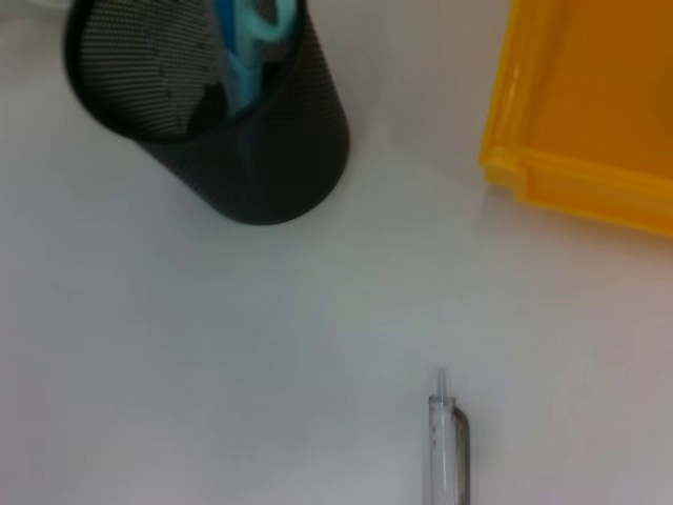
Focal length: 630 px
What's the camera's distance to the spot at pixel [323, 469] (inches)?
10.3 inches
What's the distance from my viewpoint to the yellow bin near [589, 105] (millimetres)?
278 millimetres
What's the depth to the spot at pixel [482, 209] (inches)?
10.9 inches
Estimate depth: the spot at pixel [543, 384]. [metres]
0.256 metres
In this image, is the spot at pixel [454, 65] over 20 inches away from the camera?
no
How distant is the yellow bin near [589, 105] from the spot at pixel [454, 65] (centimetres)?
6.2 centimetres
